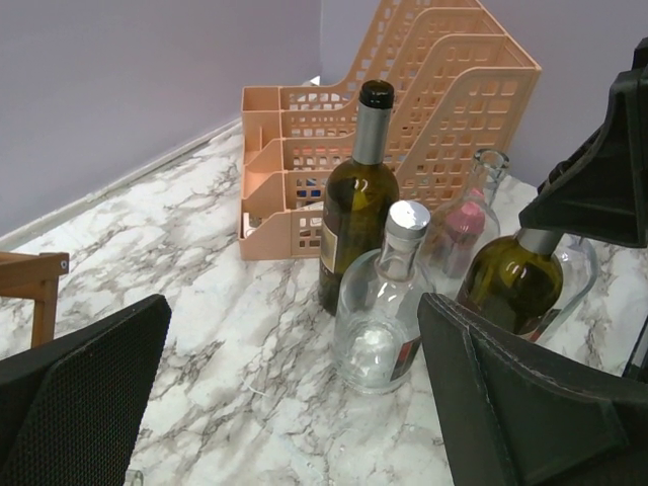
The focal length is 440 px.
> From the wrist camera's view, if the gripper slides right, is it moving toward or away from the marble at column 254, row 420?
away from
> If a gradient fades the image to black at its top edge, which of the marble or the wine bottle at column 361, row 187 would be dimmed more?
the wine bottle
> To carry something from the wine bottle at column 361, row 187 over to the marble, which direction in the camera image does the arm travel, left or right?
left
